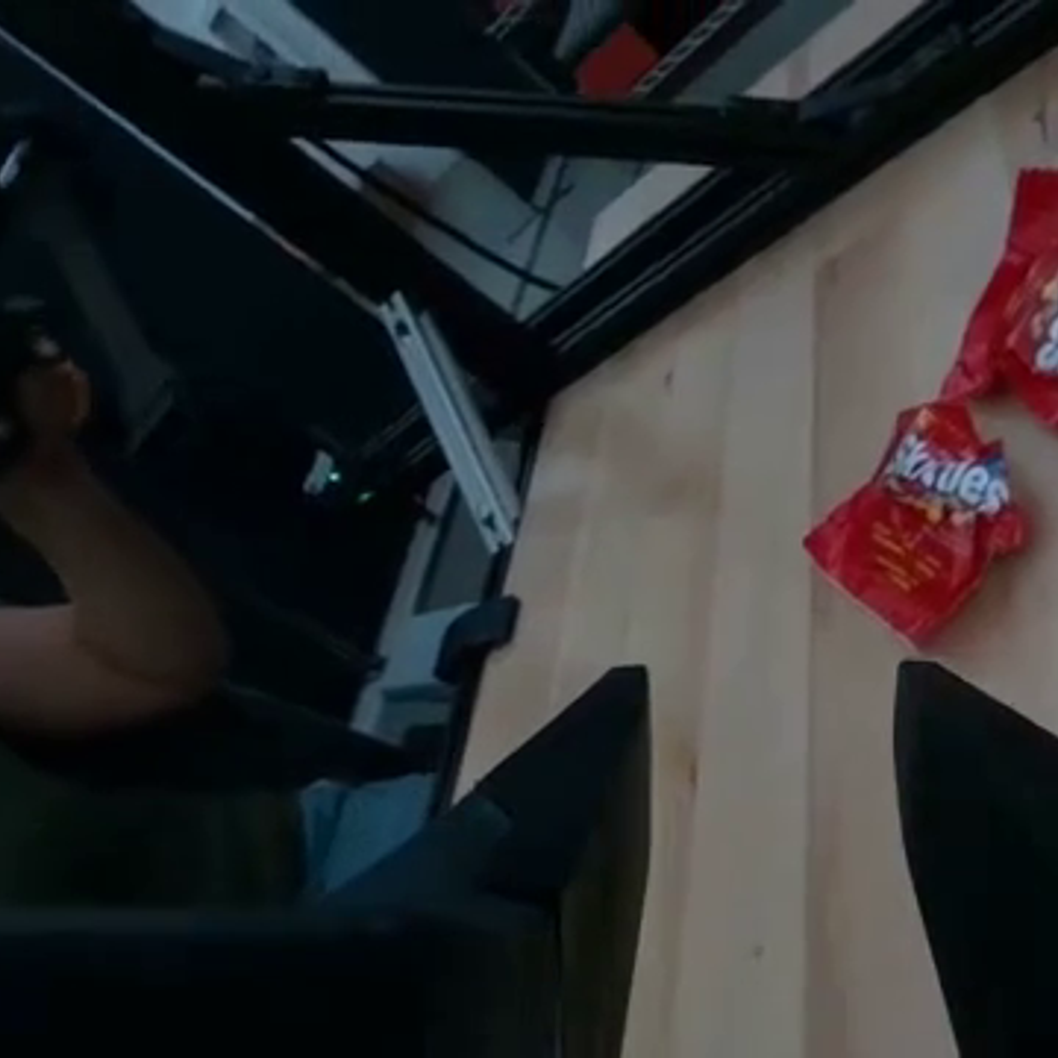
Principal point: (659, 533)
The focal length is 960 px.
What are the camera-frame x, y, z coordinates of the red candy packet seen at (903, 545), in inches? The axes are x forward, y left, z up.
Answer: (11.4, -2.8, -0.2)
